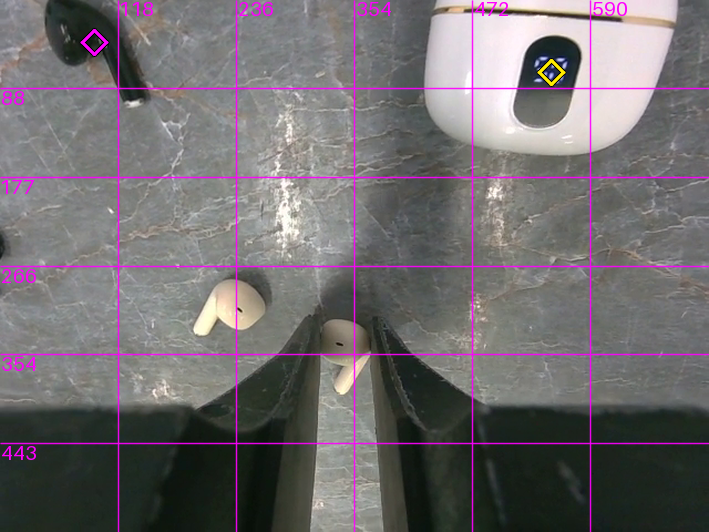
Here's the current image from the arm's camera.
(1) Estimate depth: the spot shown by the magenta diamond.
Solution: 12.2 cm
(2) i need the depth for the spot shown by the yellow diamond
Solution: 9.5 cm
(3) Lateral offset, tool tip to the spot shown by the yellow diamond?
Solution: 4.6 cm right
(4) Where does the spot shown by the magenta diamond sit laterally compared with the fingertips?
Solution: 7.1 cm left
